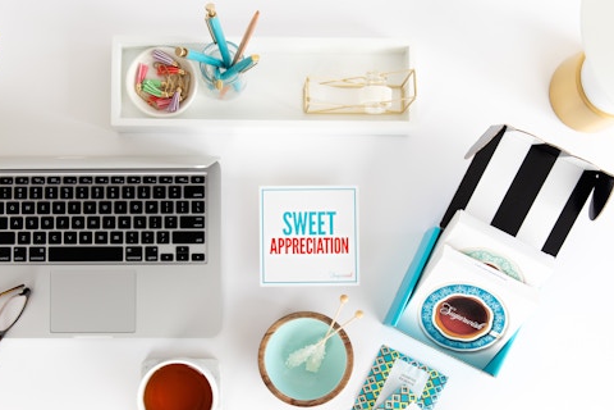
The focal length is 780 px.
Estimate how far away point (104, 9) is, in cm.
92.0
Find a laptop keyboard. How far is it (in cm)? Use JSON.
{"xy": [94, 217], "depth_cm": 89.0}
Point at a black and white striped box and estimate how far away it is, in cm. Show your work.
Position in the image: (496, 213)
Opposite edges: (430, 344), (558, 149)
Size in pixels = √((558 − 430)² + (344 − 149)²) = 233 px
Actual size ≈ 26.9 cm
Depth = focal length × actual size / size in pixels = 780 × 26.9 / 233 = 90.1 cm
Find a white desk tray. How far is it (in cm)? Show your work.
Position in the image: (270, 85)
Opposite edges: (111, 95), (411, 67)
Size in pixels = √((411 − 111)² + (95 − 67)²) = 301 px
Actual size ≈ 34.8 cm
Depth = focal length × actual size / size in pixels = 780 × 34.8 / 301 = 90.2 cm
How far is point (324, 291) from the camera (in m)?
0.91
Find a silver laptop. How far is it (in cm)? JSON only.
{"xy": [92, 244], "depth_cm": 89.3}
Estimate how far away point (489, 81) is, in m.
0.92
